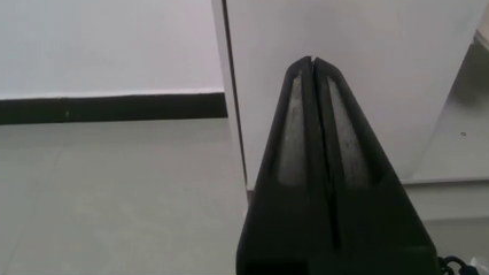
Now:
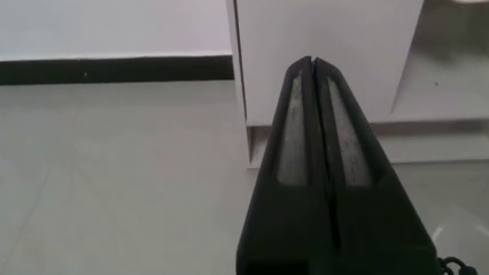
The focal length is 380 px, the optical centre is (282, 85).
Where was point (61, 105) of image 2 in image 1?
[39, 149]
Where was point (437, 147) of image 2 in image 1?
[463, 202]
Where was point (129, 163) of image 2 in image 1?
[113, 223]
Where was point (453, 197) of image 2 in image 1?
[484, 263]
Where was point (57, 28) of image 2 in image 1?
[33, 66]
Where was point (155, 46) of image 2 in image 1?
[144, 84]
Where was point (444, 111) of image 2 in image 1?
[475, 169]
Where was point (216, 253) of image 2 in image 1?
out of view
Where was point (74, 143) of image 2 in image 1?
[51, 197]
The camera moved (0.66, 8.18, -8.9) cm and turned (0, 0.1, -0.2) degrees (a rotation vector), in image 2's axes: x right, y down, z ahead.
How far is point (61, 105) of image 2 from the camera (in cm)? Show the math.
In image 1: (39, 149)
Lens distortion: small
Without the rotation = (39, 149) rotated by (0, -0.1, 0.2) degrees = (38, 148)
Parallax in y = 148 - 105 = 43 px
Pixels from centre = 148 - 85 = 63 px
Depth = (focal length * move down - pixels from centre * move ahead) / parallax = (380 * 8.18 - 63 * (-8.9)) / 43 = (3108.4 - (-560.7)) / 43 = 3669.1 / 43 = 85.3 cm
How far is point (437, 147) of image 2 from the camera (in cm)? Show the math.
In image 1: (463, 202)
Lens distortion: small
Without the rotation = (463, 202) rotated by (0, -0.1, 0.2) degrees = (462, 203)
Parallax in y = 203 - 147 = 56 px
Pixels from centre = 203 - 85 = 118 px
Depth = (focal length * move down - pixels from centre * move ahead) / parallax = (380 * 8.18 - 118 * (-8.9)) / 56 = (3108.4 - (-1050.2)) / 56 = 4158.6 / 56 = 74.3 cm
